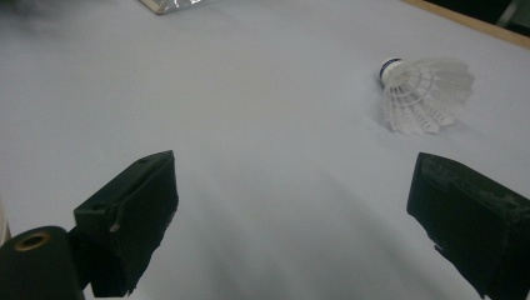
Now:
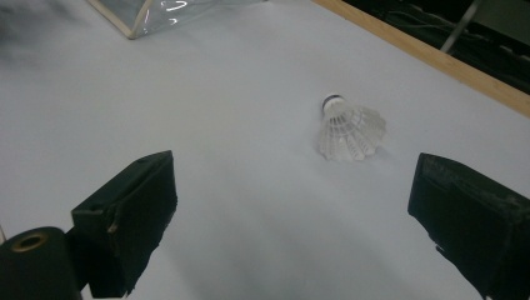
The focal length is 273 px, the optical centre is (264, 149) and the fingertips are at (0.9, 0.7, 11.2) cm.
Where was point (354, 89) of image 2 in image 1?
[417, 52]
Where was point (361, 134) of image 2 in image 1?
[433, 102]
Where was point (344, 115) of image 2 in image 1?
[408, 82]
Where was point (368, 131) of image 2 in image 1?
[442, 98]
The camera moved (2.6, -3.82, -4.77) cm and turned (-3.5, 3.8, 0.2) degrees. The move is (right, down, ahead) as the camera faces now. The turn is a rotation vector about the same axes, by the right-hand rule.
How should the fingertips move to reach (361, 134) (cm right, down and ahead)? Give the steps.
Match in image 1: (433, 102)
Lens distortion: small
With the camera's turn undone = (433, 102) rotated by (3.5, -3.8, -0.2) degrees = (411, 86)
Shift in x = 411 - 361 = 50 px
Pixels from centre = 411 - 264 = 147 px
Depth = (focal length · move right - pixels from centre · move ahead) / shift = (273 · 2.6 - 147 · (-4.77)) / 50 = (709.8 - (-701.19)) / 50 = 1410.99 / 50 = 28.2 cm
Right of the camera = (x - centre x) · depth / focal length = (361 - 264) · 28.2 / 273 = 10.0 cm
Down from the camera = (y - centre y) · depth / focal length = (134 - 149) · 28.2 / 273 = -1.5 cm
From the fingertips = (right, down, depth) - fingertips = (10.0, -1.5, 28.2) - (0.9, 0.7, 11.2) = (9.1, -2.2, 17.0) cm
Is that point where the fingertips would close? no
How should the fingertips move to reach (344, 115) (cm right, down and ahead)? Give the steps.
Match in image 1: (408, 82)
Lens distortion: small
With the camera's turn undone = (408, 82) rotated by (3.5, -3.8, -0.2) degrees = (388, 66)
Shift in y = 66 - 115 = -49 px
Pixels from centre = 66 - 149 = -83 px
Depth = (focal length · move down - pixels from centre · move ahead) / shift = (273 · (-3.82) - (-83) · (-4.77)) / (-49) = (-1042.86 - 395.91) / (-49) = -1438.77 / (-49) = 29.4 cm
Right of the camera = (x - centre x) · depth / focal length = (344 - 264) · 29.4 / 273 = 8.6 cm
Down from the camera = (y - centre y) · depth / focal length = (115 - 149) · 29.4 / 273 = -3.7 cm
From the fingertips = (right, down, depth) - fingertips = (8.6, -3.7, 29.4) - (0.9, 0.7, 11.2) = (7.7, -4.4, 18.2) cm
Is that point where the fingertips would close? no
